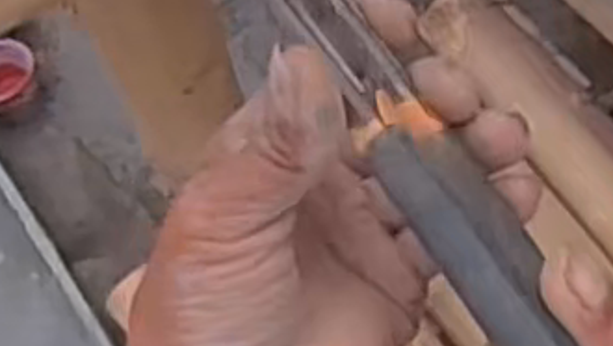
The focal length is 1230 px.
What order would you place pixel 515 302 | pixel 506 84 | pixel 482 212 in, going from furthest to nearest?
pixel 506 84, pixel 482 212, pixel 515 302

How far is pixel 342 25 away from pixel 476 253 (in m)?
0.087

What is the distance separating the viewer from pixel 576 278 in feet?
0.973

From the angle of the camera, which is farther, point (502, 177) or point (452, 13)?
point (452, 13)

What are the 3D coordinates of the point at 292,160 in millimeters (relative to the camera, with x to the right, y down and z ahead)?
(-4, -3, 328)

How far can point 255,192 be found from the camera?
13.20 inches

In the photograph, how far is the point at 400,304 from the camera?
376 mm

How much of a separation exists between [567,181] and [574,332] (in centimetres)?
60.9

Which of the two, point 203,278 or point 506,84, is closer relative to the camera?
point 203,278

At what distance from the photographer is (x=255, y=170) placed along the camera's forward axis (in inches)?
13.15

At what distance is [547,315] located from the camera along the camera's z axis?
300 millimetres

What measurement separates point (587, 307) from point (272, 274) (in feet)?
0.299

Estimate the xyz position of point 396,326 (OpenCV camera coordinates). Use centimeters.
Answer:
(2.8, 4.7, 37.7)

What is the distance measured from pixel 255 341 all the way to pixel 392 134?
2.80 inches

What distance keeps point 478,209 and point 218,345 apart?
0.265ft

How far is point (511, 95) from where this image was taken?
0.924 metres

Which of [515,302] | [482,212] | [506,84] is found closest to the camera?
[515,302]

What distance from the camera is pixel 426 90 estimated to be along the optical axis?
1.150 feet

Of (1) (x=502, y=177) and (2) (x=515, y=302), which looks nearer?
(2) (x=515, y=302)

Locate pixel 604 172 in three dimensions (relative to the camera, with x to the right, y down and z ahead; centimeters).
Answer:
(21.8, -0.1, 88.7)

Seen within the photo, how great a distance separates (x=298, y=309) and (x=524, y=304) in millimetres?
82

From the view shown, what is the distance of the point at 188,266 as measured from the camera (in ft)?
1.123

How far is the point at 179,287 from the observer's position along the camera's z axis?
0.344 m
